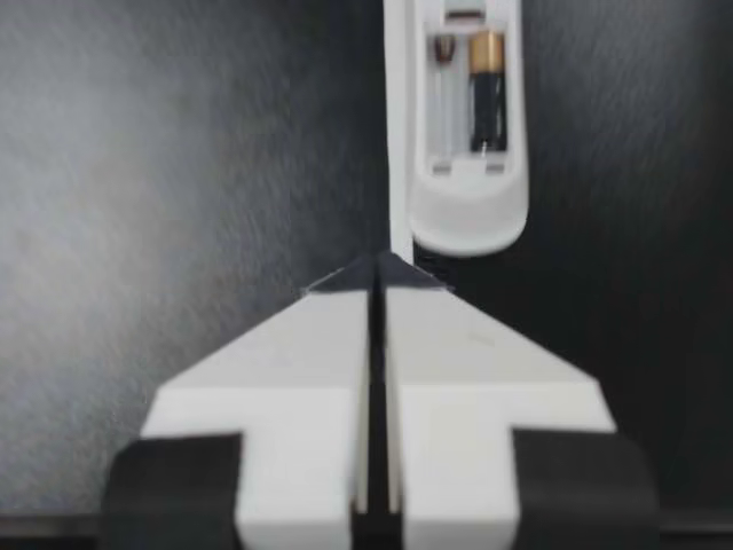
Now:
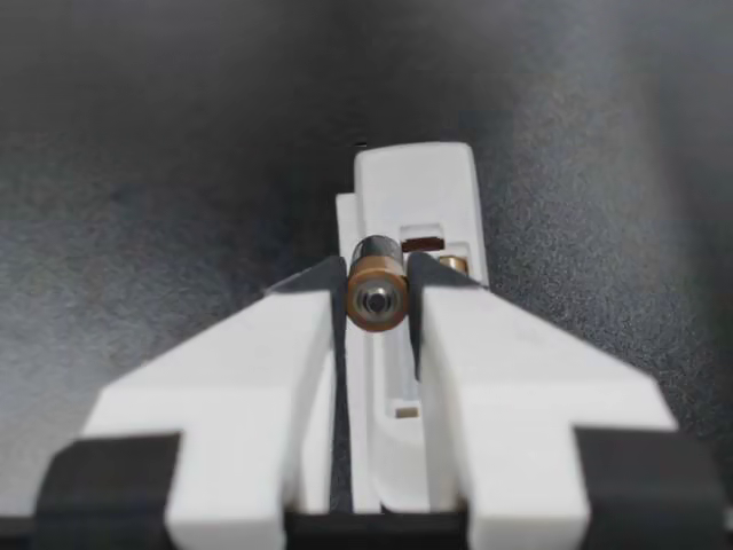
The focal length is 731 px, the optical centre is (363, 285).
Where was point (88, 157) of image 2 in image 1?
out of view
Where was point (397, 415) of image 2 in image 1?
[435, 171]
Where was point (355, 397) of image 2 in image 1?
[397, 150]
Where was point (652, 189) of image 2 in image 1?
out of view
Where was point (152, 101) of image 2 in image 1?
out of view
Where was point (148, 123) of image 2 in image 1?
out of view
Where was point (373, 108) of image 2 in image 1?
out of view
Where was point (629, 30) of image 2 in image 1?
out of view
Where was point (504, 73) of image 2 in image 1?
out of view
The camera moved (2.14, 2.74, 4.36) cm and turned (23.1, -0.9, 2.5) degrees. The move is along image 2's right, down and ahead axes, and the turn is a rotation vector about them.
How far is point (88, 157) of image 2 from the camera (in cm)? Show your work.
In image 1: out of view, so can't triangulate
Estimated depth ≈ 31.5 cm
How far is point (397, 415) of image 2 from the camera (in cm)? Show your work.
In image 1: (435, 171)
Lens distortion: small
Without the rotation = (435, 171) rotated by (-23.1, 0.9, -2.5) degrees = (450, 467)
Shift in x = 450 − 397 = 53 px
Pixels from centre = 450 − 363 = 87 px
Depth = (focal length × move right − pixels from centre × move ahead) ÷ shift = (731 × 2.14 − 87 × 4.36) ÷ 53 = (1564.34 − 379.32) ÷ 53 = 1185.02 ÷ 53 = 22.4 cm
